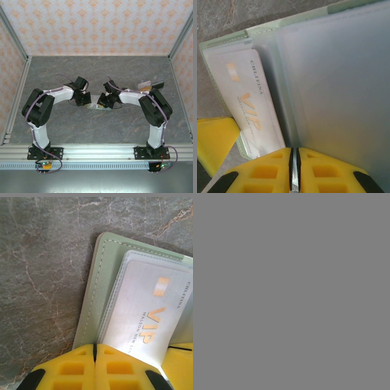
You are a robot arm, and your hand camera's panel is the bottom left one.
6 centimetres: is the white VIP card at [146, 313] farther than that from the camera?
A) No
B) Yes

B) Yes

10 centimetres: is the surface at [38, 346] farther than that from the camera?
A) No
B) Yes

A) No

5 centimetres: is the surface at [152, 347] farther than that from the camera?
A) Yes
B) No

A) Yes

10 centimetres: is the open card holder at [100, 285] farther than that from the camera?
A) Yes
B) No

B) No

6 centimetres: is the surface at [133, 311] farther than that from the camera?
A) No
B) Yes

B) Yes

